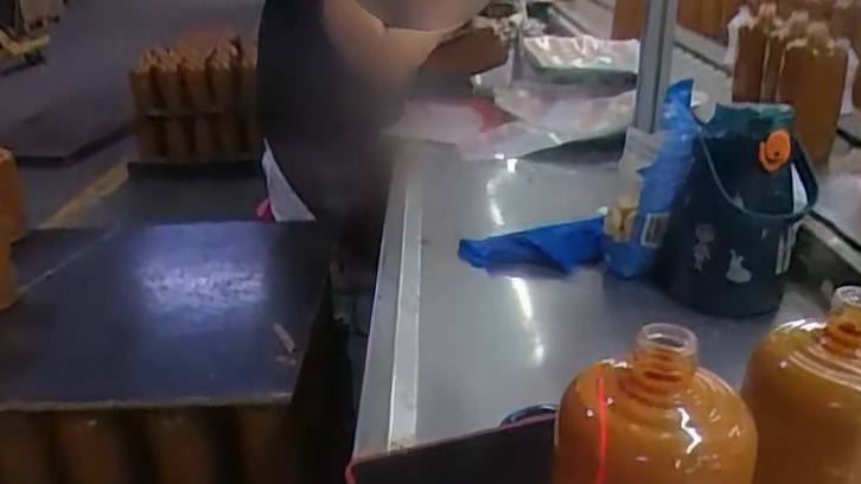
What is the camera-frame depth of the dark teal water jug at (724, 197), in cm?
79.7
